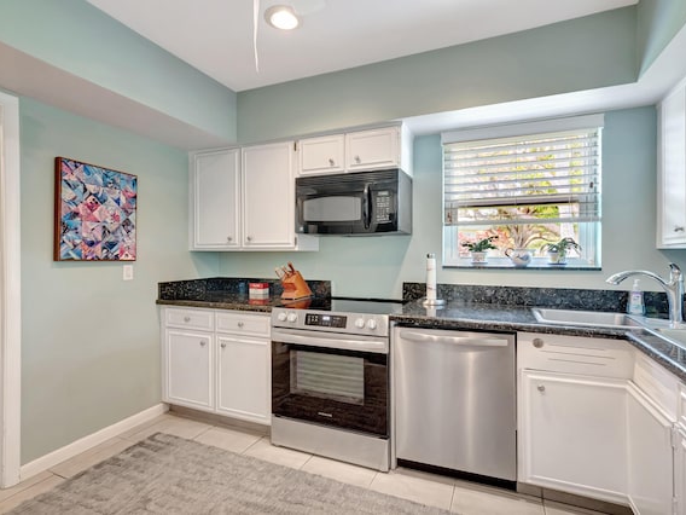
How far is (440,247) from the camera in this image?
271 cm

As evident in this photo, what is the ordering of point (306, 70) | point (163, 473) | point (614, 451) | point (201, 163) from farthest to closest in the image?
point (201, 163) → point (306, 70) → point (163, 473) → point (614, 451)

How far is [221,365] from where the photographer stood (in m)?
2.67

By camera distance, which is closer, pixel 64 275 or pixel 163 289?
pixel 64 275

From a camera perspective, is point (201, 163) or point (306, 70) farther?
point (201, 163)

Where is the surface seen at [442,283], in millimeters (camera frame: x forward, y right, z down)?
(2693, 731, 190)

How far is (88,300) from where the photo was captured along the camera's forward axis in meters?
2.44

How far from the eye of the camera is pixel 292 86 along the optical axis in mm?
2710

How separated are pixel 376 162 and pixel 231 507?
2.16 m

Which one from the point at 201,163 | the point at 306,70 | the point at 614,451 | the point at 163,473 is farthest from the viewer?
the point at 201,163

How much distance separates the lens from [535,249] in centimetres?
255

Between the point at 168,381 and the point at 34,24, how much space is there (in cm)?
238

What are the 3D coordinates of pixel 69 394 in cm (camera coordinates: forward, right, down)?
(232, -173, 87)

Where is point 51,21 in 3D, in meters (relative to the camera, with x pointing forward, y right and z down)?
(1.73, -1.37, -1.11)

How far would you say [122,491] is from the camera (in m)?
1.98

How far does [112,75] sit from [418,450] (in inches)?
106

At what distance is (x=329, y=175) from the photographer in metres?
2.63

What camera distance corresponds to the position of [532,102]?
214cm

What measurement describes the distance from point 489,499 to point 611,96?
7.58 feet

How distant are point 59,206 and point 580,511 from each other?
3.33m

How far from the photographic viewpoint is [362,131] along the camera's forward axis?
8.34 ft

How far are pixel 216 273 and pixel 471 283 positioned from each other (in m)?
2.28

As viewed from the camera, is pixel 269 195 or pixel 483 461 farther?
pixel 269 195
